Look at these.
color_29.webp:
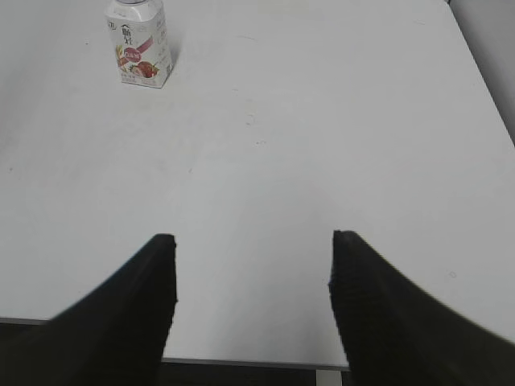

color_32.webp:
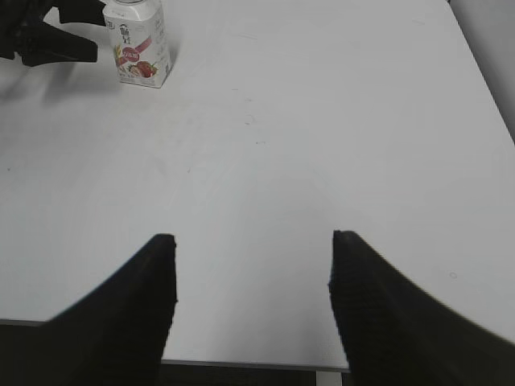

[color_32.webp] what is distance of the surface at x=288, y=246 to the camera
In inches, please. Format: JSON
{"estimate_in": 15.1}
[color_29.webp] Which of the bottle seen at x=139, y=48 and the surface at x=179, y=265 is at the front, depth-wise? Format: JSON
{"estimate": "surface at x=179, y=265"}
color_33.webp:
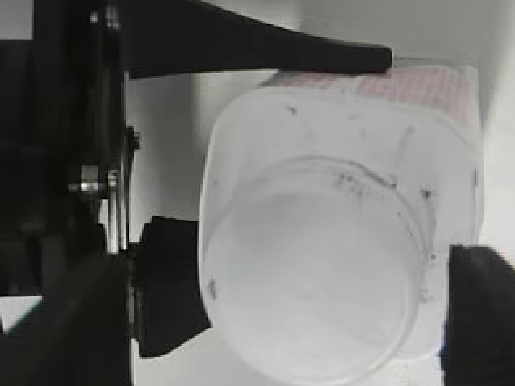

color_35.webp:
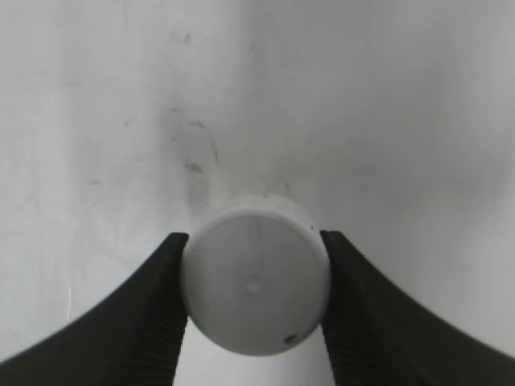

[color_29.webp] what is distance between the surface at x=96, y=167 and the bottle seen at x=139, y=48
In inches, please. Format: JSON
{"estimate_in": 5.6}
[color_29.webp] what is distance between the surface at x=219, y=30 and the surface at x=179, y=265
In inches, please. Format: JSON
{"estimate_in": 14.8}
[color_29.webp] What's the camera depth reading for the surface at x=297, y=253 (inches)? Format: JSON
{"estimate_in": 15.0}
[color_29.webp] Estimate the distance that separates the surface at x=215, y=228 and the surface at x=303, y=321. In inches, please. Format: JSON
{"estimate_in": 4.8}
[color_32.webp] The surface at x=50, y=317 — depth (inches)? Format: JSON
{"estimate_in": 13.1}
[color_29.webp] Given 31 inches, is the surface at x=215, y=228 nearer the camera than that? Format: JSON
{"estimate": true}
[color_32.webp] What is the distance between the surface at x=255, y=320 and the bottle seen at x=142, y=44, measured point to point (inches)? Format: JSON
{"estimate_in": 12.6}
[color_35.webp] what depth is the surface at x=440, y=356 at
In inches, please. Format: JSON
{"estimate_in": 2.4}
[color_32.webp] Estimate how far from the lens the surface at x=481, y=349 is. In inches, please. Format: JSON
{"estimate_in": 2.5}
